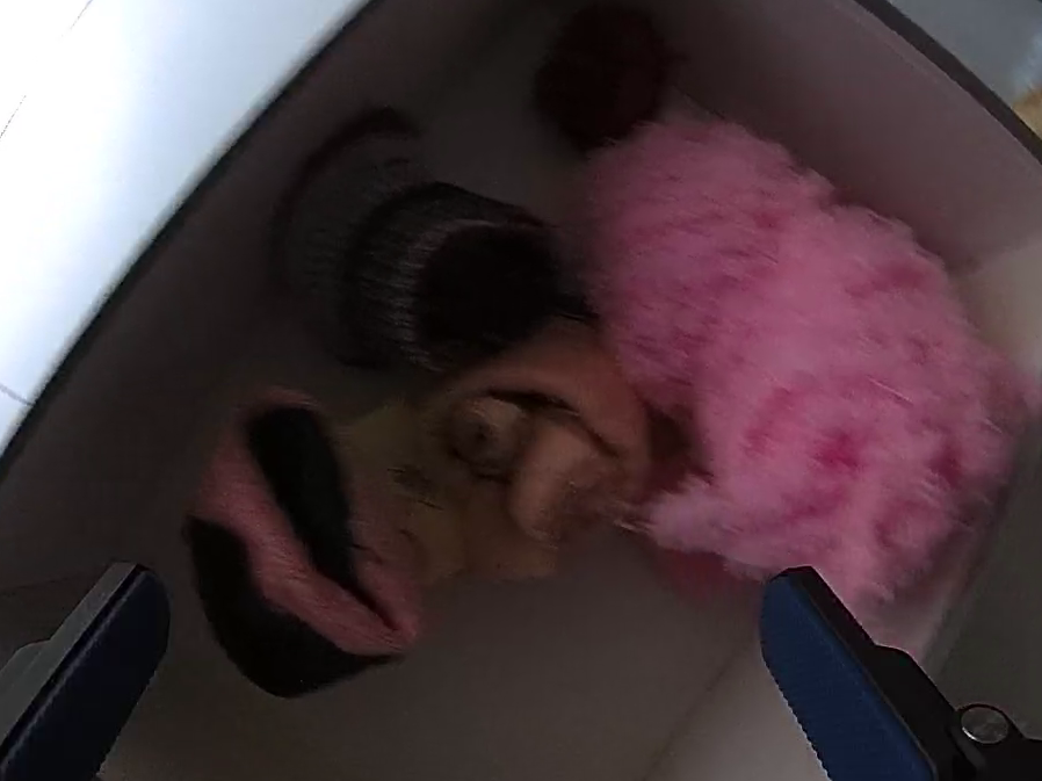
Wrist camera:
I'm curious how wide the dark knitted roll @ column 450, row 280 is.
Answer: roughly 5.6 cm
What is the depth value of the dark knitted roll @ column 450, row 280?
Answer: roughly 17.3 cm
